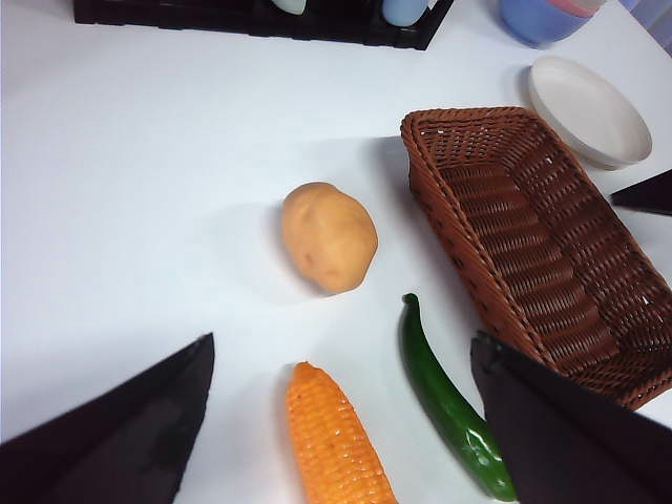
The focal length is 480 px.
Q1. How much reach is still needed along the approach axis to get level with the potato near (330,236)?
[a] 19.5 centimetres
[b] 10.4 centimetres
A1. a

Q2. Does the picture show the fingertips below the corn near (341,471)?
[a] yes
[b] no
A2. b

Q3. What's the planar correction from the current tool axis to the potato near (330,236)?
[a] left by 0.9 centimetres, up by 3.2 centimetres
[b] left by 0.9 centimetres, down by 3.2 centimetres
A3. b

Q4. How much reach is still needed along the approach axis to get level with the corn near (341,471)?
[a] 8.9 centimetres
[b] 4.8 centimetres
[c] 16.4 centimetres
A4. a

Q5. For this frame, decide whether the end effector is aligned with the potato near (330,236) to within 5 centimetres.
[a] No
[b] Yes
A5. b

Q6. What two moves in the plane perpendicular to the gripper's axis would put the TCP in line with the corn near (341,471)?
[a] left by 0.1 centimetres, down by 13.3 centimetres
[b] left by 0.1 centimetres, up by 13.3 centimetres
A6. a

